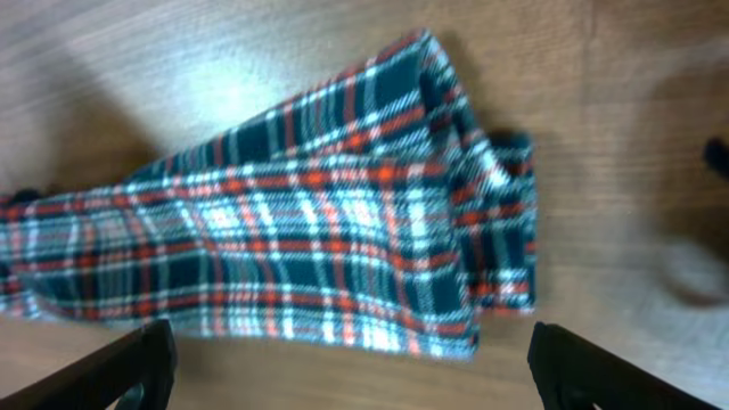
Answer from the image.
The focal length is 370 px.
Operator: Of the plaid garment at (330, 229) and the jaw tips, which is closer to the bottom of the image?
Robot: The jaw tips.
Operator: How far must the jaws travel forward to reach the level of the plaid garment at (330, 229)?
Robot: 8.6 cm.
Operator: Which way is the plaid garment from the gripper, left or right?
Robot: Left.
